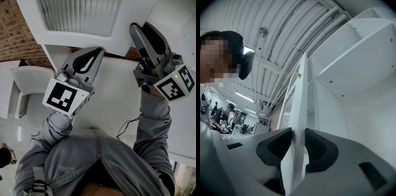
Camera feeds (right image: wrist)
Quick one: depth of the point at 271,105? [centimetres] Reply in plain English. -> The point at 271,105 appears at a camera distance of 265.3 centimetres.
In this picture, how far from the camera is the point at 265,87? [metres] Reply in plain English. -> From where the picture was taken, the point at 265,87 is about 2.303 metres away.
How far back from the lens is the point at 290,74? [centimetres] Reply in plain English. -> The point at 290,74 appears at a camera distance of 126.3 centimetres.
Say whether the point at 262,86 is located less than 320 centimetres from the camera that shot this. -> yes
